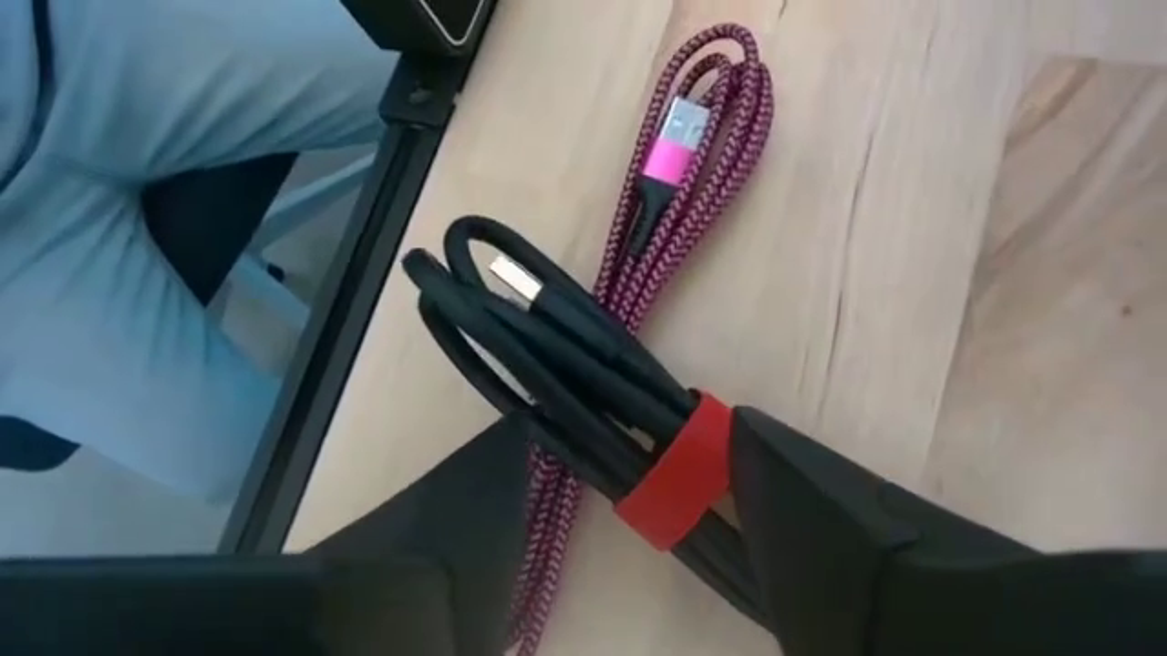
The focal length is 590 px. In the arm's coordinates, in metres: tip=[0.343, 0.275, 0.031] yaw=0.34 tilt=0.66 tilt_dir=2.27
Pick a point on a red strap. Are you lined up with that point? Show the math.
Red strap: at (682, 485)
Going straight down, the gripper lands at: (640, 433)
Error right in the picture ≈ 0.007 m
Error up in the picture ≈ -0.009 m
Picture right, in the arm's axes = (cos(yaw), sin(yaw)) = (cos(0.34), sin(0.34)) = (0.943, 0.333)
Picture up, in the arm's axes = (-sin(yaw), cos(yaw)) = (-0.333, 0.943)
Move = error right × picture right + error up × picture up = 0.007 × (0.943, 0.333) + (-0.009) × (-0.333, 0.943) = (0.010, -0.006) m
Target = tip + move = (0.343, 0.275) + (0.010, -0.006) = (0.353, 0.269) m
Length of the move = √(0.010² + (-0.006)²) = 0.012 m
Lined up (within 0.02 m)? 0.012 < 0.02, so yes
